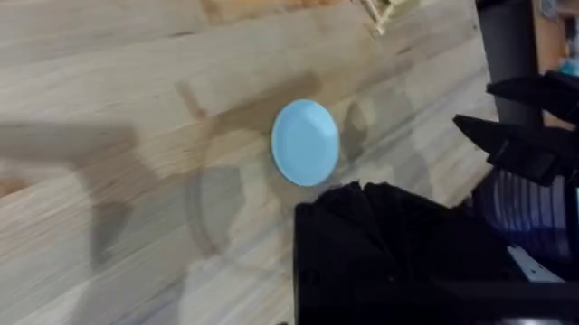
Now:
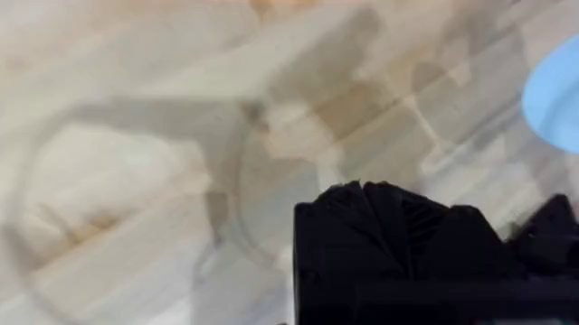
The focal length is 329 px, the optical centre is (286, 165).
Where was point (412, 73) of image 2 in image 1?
[328, 92]
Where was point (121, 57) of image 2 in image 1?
[63, 18]
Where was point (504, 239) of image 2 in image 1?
hidden
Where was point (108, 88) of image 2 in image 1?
[43, 46]
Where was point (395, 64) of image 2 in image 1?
[316, 82]
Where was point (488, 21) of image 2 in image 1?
[384, 63]
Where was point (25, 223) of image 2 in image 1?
out of view
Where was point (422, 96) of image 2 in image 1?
[334, 112]
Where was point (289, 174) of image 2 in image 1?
[220, 162]
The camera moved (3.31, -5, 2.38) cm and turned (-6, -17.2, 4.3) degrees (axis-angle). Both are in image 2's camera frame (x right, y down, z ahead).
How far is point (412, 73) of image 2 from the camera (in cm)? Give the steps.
Same point in image 1: (328, 92)
Lens distortion: small
Corrected for the turn = (328, 92) rotated by (6, 17.2, -4.3) degrees = (431, 39)
Parallax in y = 39 - 73 = -34 px
Pixels from centre = 39 - 165 = -126 px
Depth = (focal length * move down - pixels from centre * move ahead) / parallax = (329 * (-5) - (-126) * 2.38) / (-34) = (-1645 - (-299.88)) / (-34) = -1345.12 / (-34) = 39.6 cm
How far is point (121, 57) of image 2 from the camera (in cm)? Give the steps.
Same point in image 1: (63, 18)
Lens distortion: small
Corrected for the turn = (63, 18) rotated by (6, 17.2, -4.3) degrees = (169, 12)
Parallax in x = 169 - 121 = 48 px
Pixels from centre = 169 - 286 = -117 px
Depth = (focal length * move right - pixels from centre * move ahead) / parallax = (329 * 3.31 - (-117) * 2.38) / 48 = (1088.99 - (-278.46)) / 48 = 1367.45 / 48 = 28.5 cm
